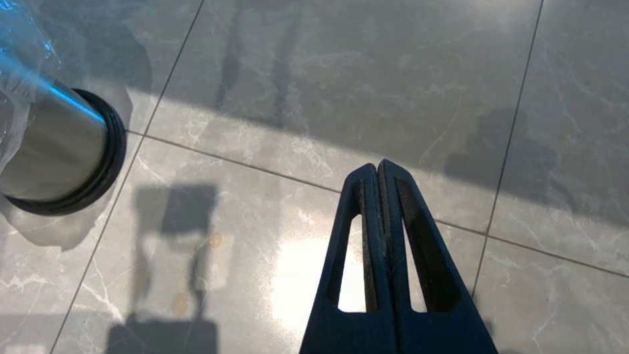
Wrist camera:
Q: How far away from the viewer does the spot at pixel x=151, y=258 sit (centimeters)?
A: roughly 65.4 centimeters
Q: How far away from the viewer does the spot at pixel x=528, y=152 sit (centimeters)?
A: roughly 61.8 centimeters
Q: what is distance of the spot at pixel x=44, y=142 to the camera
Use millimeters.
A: roughly 568 millimeters
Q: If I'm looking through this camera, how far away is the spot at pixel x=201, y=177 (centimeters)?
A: roughly 67.8 centimeters
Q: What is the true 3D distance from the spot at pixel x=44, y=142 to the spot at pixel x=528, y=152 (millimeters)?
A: roughly 666 millimeters
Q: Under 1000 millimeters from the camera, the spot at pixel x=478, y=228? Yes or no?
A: yes
